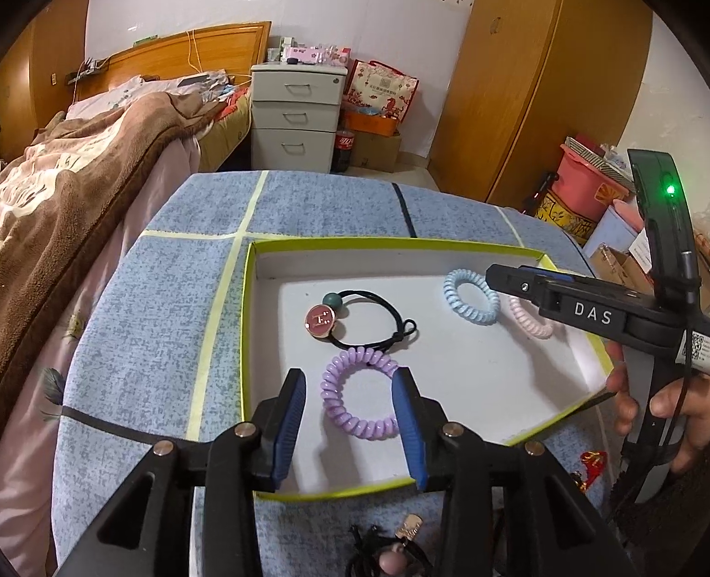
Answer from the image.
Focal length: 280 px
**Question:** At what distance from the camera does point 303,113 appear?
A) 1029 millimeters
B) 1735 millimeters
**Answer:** A

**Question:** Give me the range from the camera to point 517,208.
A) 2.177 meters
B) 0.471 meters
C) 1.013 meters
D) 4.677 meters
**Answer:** C

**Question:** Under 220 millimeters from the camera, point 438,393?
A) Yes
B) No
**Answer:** A

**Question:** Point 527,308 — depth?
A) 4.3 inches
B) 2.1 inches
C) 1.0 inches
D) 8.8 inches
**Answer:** D

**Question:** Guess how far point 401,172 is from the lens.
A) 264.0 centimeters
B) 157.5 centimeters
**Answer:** B

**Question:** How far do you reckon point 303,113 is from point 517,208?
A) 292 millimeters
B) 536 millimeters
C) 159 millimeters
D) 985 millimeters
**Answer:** D

